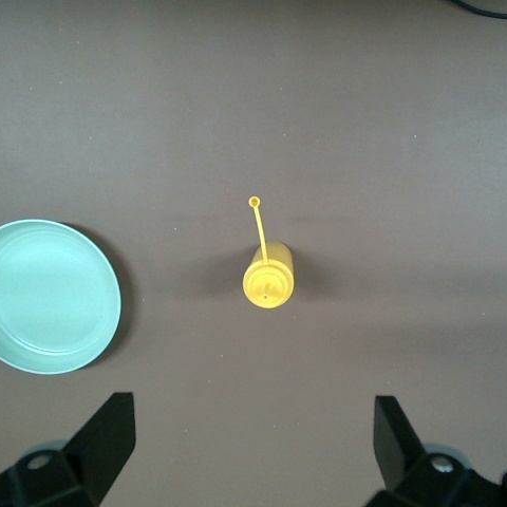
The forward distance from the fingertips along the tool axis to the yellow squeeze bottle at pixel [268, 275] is 8 inches.
